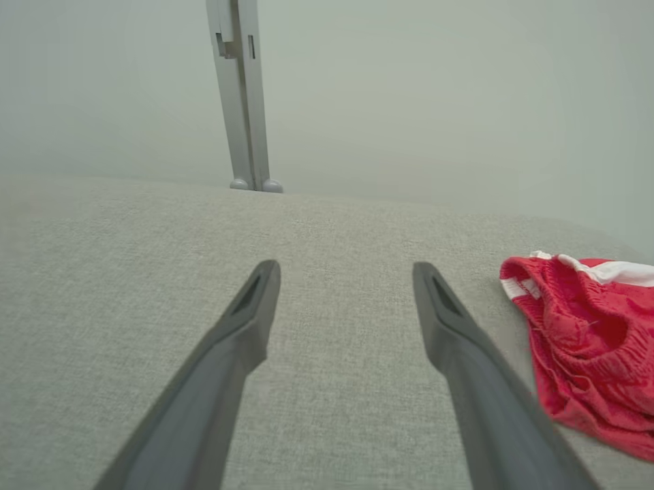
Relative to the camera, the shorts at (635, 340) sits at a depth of 173 millimetres.
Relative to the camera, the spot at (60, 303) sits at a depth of 241 millimetres.
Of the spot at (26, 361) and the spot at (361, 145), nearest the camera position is the spot at (26, 361).
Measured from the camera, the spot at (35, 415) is 180 millimetres away.
